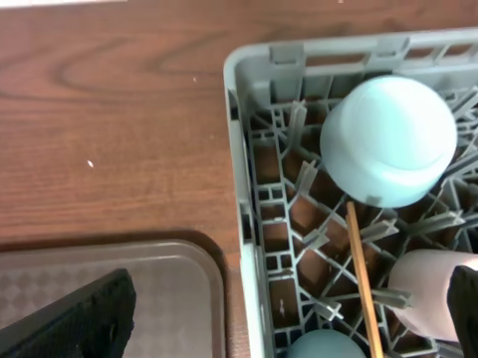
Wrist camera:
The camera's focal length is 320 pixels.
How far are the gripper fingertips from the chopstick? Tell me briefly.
Looks like 8.6 inches.
